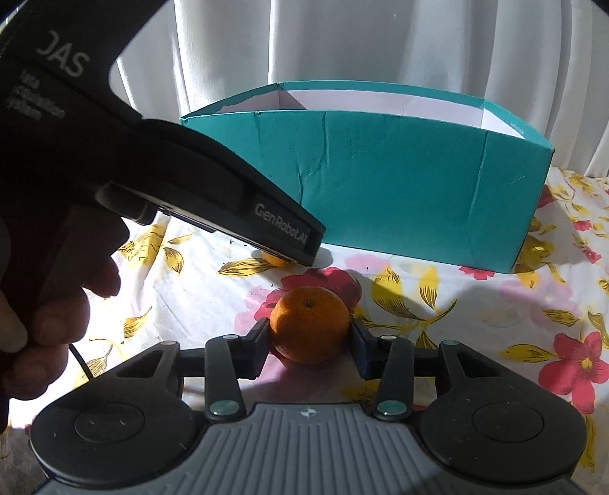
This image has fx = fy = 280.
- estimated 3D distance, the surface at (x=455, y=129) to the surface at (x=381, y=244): 106mm
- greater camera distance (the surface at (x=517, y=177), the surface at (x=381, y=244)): the surface at (x=381, y=244)
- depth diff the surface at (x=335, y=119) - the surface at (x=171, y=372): 93mm
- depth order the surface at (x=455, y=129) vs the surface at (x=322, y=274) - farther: the surface at (x=322, y=274)
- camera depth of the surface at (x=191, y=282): 211mm
